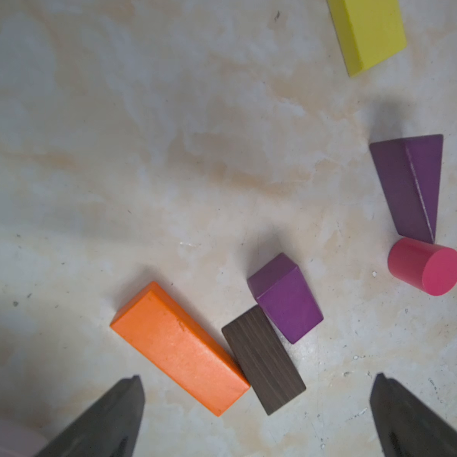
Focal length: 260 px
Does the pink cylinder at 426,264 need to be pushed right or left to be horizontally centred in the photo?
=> left
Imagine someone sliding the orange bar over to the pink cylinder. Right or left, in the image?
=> right
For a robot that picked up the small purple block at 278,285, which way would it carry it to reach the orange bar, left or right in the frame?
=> left
